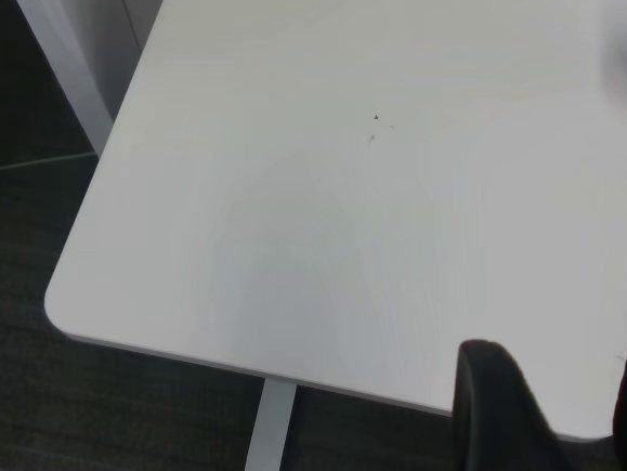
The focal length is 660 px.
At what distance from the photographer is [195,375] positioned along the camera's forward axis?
1.436 metres

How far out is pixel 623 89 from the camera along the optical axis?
58.4cm

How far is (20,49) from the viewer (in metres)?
1.865

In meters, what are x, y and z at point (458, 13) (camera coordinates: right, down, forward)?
(0.135, -0.207, 0.624)

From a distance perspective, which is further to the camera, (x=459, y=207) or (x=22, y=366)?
(x=22, y=366)

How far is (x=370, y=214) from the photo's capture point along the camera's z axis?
1.749 ft

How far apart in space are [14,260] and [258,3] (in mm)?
1165

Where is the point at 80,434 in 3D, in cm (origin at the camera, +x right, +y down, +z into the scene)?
(-48.3, 41.5, 138.7)

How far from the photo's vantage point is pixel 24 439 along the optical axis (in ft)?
4.540

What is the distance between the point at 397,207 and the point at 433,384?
145mm

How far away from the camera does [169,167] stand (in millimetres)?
555

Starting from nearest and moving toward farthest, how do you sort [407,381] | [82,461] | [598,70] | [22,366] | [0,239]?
[407,381] → [598,70] → [82,461] → [22,366] → [0,239]

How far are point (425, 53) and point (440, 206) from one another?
15.7cm

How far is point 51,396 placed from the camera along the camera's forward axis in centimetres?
142.2

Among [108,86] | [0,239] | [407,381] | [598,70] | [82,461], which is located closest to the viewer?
[407,381]

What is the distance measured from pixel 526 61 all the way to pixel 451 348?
28.0 centimetres

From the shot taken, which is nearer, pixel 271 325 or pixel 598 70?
pixel 271 325

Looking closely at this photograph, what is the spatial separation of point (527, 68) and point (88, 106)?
1.328 feet

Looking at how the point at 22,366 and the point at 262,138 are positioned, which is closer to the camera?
the point at 262,138

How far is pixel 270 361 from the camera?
0.482 m

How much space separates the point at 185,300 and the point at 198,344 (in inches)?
1.45

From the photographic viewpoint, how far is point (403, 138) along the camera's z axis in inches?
22.23

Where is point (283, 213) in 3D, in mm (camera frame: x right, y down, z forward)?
(-25, -18, 534)
